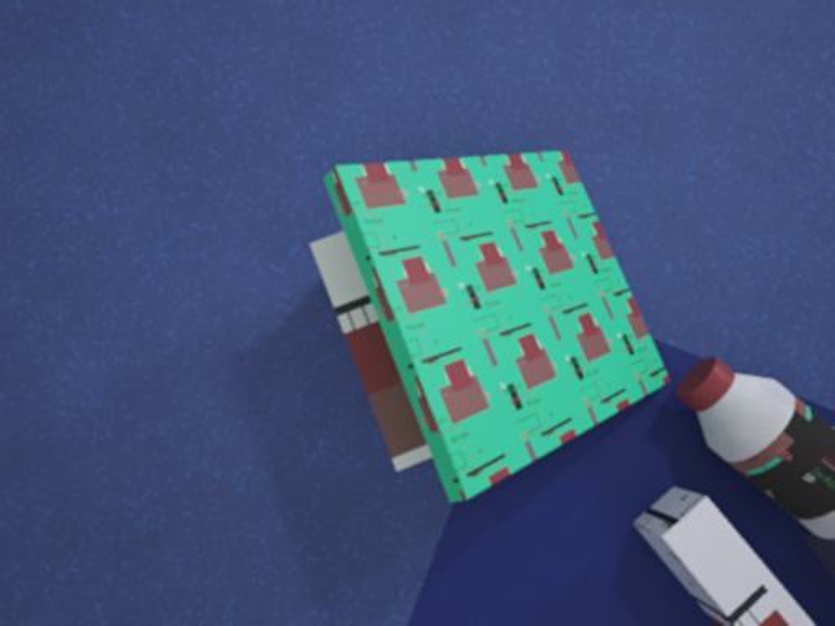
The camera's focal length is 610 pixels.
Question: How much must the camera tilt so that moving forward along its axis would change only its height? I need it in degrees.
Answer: 9

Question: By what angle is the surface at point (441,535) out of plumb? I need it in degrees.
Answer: 86

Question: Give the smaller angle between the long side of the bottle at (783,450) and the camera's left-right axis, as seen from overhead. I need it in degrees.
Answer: 40

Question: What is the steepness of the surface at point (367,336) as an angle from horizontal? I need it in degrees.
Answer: 0

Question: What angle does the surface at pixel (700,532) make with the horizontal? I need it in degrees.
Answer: 0

